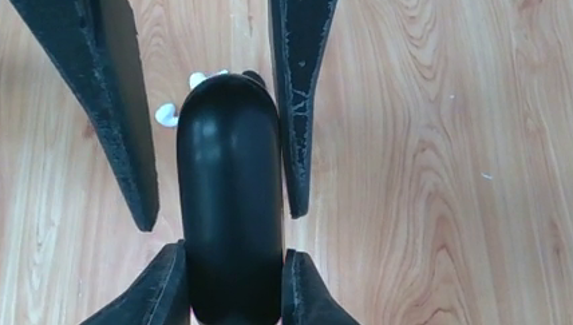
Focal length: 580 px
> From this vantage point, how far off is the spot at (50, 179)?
17.8 in
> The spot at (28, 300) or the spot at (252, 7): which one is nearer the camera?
The spot at (28, 300)
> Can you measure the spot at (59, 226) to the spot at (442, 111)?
11.7 in
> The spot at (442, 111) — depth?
16.3 in
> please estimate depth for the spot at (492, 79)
16.5 in
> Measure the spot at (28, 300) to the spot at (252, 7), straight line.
11.5 in
